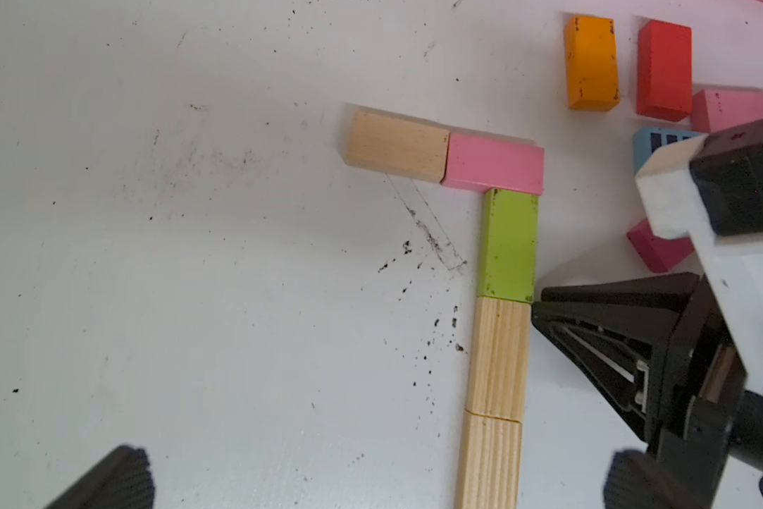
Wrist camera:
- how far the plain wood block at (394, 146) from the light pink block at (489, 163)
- 5.7 cm.
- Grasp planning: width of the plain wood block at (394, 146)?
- 3.3 cm.
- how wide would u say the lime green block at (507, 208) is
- 3.1 cm.
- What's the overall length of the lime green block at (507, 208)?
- 5.9 cm.
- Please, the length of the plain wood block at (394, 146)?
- 5.9 cm.
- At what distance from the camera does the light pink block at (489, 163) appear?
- 28.2 cm.
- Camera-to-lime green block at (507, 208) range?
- 27.7 cm.
